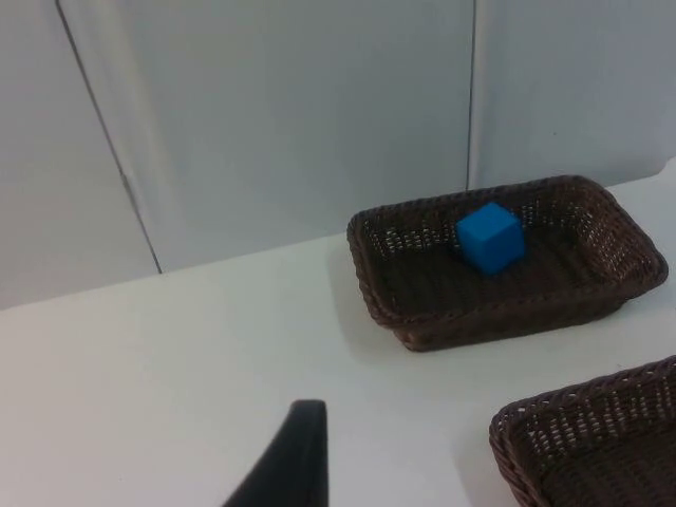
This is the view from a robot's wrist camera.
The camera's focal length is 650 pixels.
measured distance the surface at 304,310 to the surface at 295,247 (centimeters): 11.2
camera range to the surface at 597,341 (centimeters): 65.1
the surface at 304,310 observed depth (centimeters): 72.3
